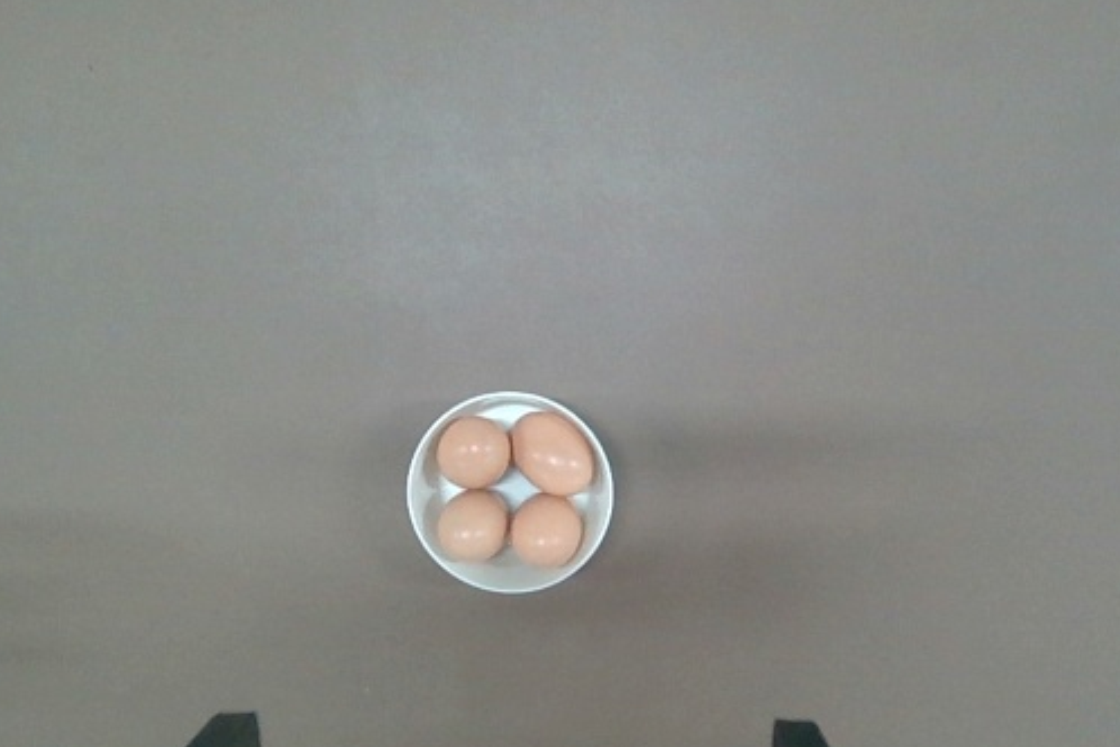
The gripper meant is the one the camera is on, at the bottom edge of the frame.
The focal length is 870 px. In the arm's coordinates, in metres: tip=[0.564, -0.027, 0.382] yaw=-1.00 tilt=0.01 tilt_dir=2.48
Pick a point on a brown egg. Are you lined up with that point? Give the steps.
Brown egg: pixel (554, 453)
Where the gripper would land: (561, 458)
Offset right in the image ≈ -0.004 m
Offset up in the image ≈ 0.003 m
Image right, in the arm's axes = (cos(yaw), sin(yaw)) = (cos(-1.00), sin(-1.00)) = (0.540, -0.841)
Image up, in the arm's axes = (-sin(yaw), cos(yaw)) = (0.841, 0.540)
Move = offset right × image right + offset up × image up = -0.004 × (0.540, -0.841) + 0.003 × (0.841, 0.540) = (0.000, 0.005) m
New position = tip + move = (0.564, -0.027) + (0.000, 0.005) = (0.564, -0.022) m
Length of the move = √(0.000² + 0.005²) = 0.005 m
Lined up (within 0.02 m)? 0.005 < 0.02, so yes
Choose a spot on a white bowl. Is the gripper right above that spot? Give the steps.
White bowl: pixel (428, 489)
Where the gripper would land: (561, 458)
Offset right in the image ≈ -0.080 m
Offset up in the image ≈ -0.020 m
Image right, in the arm's axes = (cos(yaw), sin(yaw)) = (cos(-1.00), sin(-1.00)) = (0.540, -0.841)
Image up, in the arm's axes = (-sin(yaw), cos(yaw)) = (0.841, 0.540)
Move = offset right × image right + offset up × image up = -0.080 × (0.540, -0.841) + (-0.020) × (0.841, 0.540) = (-0.060, 0.056) m
New position = tip + move = (0.564, -0.027) + (-0.060, 0.056) = (0.504, 0.029) m
Length of the move = √((-0.060)² + 0.056²) = 0.082 m
Lined up (within 0.02 m)? 0.082 ≥ 0.02, so no
